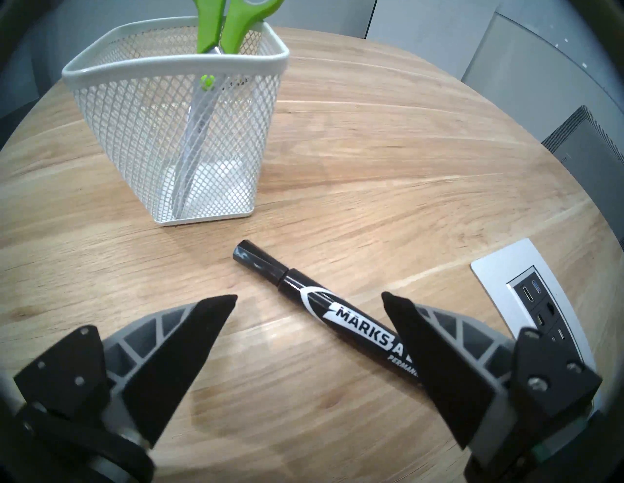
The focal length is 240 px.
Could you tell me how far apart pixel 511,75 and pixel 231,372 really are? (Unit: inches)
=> Approximately 112.4 in.
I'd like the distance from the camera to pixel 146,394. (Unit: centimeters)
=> It's roughly 5.6 cm from the lens.
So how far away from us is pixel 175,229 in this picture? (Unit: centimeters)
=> Approximately 15.9 cm.
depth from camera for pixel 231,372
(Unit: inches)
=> Maybe 4.6 in.
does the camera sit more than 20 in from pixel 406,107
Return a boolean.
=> false
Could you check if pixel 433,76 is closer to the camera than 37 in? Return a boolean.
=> true
